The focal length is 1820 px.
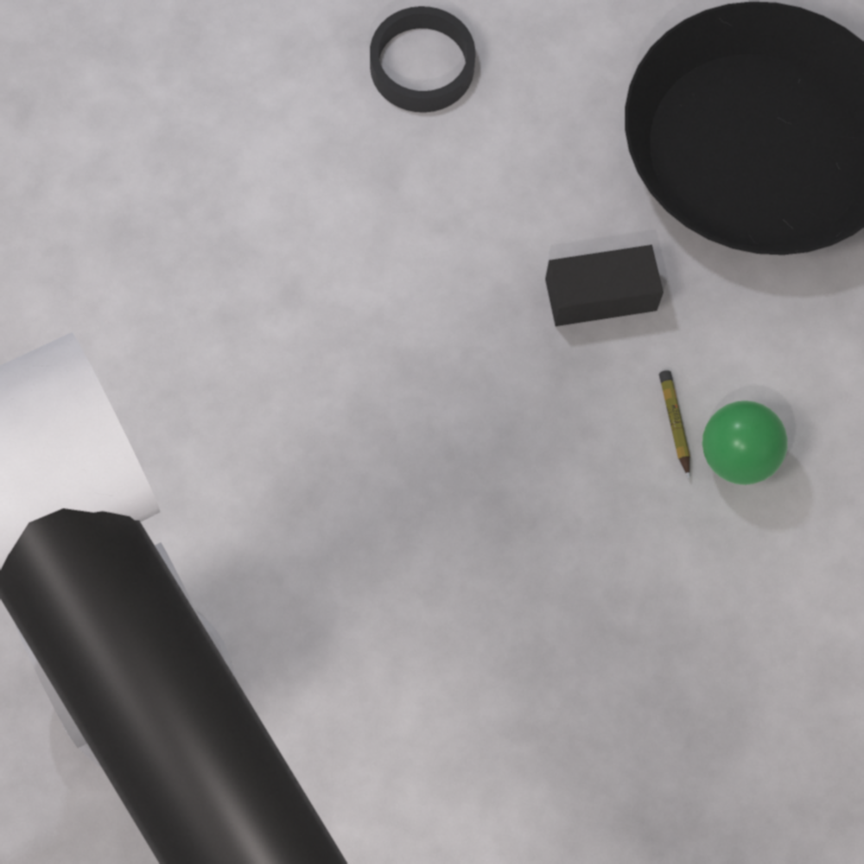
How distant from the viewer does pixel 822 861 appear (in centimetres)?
136.4

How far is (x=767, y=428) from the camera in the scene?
141.1 cm

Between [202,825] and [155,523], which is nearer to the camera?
[202,825]

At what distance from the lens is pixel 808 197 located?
5.073 ft

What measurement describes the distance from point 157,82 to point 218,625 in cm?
48.4

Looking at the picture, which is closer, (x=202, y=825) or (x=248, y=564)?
(x=202, y=825)

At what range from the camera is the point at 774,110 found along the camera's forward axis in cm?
157.4

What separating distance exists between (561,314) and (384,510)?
21.5cm

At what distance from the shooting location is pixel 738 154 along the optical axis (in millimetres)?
1558

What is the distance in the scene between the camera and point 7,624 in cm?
141.0

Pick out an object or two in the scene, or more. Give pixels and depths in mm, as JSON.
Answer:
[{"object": "pencil", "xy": [675, 419], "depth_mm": 1470}, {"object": "box", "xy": [603, 285], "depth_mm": 1475}]

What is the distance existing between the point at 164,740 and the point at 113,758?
1.20 inches

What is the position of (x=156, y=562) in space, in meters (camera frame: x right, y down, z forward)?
(-0.136, 0.064, 0.902)

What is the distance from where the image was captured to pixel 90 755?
4.414 ft

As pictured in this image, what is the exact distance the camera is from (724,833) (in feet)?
4.493

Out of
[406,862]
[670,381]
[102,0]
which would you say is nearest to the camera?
[406,862]

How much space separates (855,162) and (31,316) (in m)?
0.708

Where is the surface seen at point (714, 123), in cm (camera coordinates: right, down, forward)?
(24.4, -26.5, 156.8)
